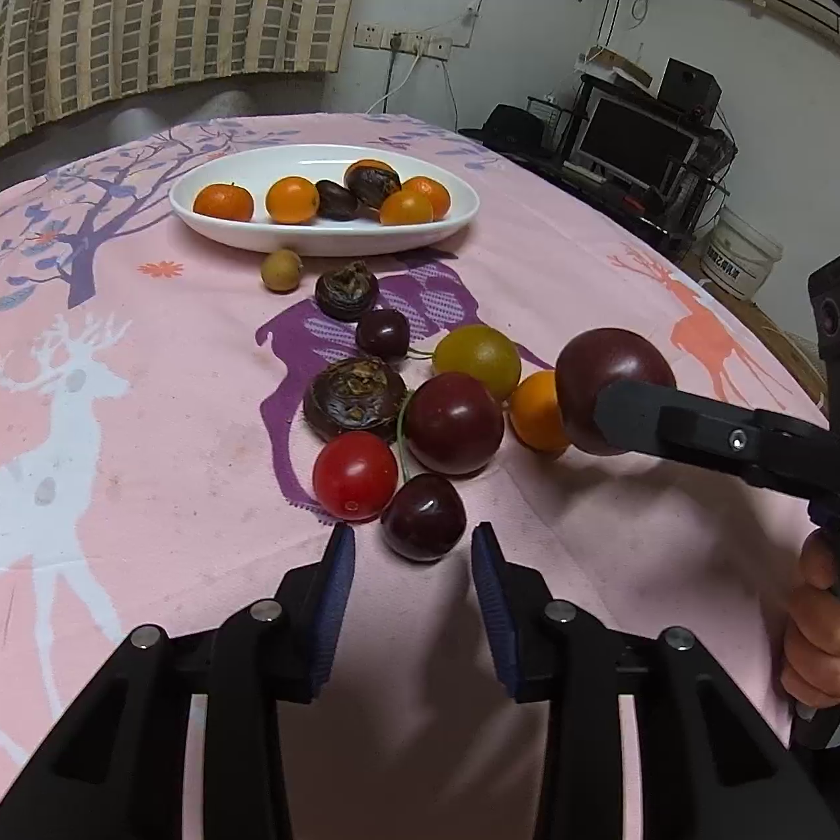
Q: Is there a small tan fruit in view? Yes or no?
A: Yes.
Q: Find a green-yellow fruit. Give the pixel, then the depth in cm.
A: [477, 357], 16.7 centimeters
Q: Give a pixel on a monitor, and its distance along the optical axis in cm.
A: [636, 143], 100.6 centimeters
Q: Please report the distance between the lens and the pink deer-print tablecloth at [87, 397].
A: 15.0 centimeters.
